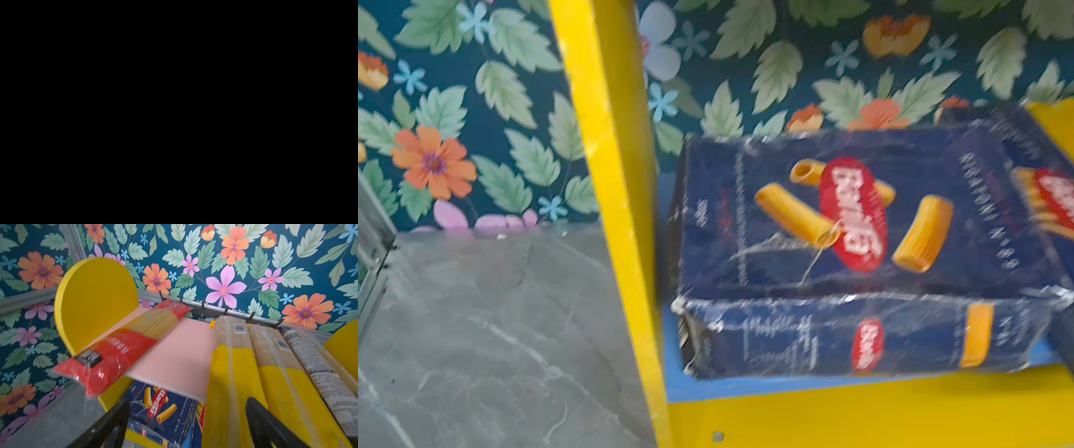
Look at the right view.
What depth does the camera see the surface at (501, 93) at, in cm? The surface at (501, 93) has a depth from the camera of 55.8 centimeters.
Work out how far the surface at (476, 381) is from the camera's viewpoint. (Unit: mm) From the lens, the surface at (476, 381) is about 475 millimeters away.
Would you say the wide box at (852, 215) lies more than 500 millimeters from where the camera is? No.
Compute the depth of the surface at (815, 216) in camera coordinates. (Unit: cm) Measured from the camera, the surface at (815, 216) is 30.0 centimeters away.
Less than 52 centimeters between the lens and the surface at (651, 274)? Yes.
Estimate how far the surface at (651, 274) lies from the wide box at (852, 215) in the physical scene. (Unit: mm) The Euclidean distance from the wide box at (852, 215) to the surface at (651, 274) measures 118 millimeters.
